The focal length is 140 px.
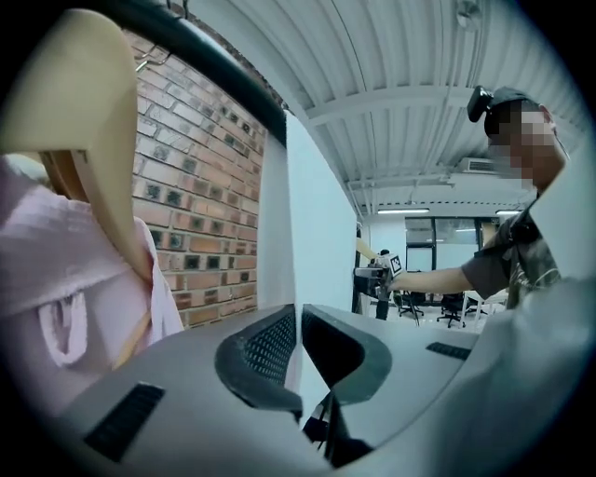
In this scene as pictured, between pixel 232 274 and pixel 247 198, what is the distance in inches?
12.61

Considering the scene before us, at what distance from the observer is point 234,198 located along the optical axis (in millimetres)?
521

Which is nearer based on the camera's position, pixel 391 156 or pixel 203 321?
pixel 203 321

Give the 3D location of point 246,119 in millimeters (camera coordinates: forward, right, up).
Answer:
(534, -238, 556)

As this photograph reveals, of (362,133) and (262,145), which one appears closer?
(262,145)

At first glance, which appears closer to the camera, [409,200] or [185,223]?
[185,223]

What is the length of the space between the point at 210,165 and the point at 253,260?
42.2 centimetres

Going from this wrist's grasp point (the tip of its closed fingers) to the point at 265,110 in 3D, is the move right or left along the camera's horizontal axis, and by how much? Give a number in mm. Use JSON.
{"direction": "left", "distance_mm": 35}

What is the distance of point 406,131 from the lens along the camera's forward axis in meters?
1.239

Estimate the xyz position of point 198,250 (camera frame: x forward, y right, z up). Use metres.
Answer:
(0.404, -0.318, -0.044)

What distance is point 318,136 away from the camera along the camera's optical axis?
131.8 cm

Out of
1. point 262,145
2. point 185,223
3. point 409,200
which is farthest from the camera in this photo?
point 409,200

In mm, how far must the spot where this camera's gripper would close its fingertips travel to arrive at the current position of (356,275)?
388

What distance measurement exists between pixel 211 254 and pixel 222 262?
0.050 metres

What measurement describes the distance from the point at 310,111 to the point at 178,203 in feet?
5.144

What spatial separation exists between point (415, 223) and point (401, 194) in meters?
1.219

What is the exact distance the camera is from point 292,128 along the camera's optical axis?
11.9cm

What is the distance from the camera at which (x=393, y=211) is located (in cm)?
292.5

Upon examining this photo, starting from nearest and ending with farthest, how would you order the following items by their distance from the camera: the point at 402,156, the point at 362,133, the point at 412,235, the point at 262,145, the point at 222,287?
the point at 222,287, the point at 262,145, the point at 362,133, the point at 402,156, the point at 412,235

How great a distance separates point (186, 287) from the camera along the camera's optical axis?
0.360 metres

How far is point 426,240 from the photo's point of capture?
3182 mm

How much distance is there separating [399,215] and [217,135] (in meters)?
4.327

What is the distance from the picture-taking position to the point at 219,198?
0.466 m

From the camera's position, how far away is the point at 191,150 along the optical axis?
35.7cm

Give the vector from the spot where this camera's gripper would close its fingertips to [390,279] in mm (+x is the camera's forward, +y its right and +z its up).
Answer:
(283, 293, -86)

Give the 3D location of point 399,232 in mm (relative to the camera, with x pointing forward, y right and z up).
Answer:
(3364, 2803, 116)

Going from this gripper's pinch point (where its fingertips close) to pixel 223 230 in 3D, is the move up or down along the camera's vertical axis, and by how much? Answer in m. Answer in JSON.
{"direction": "up", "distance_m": 0.076}
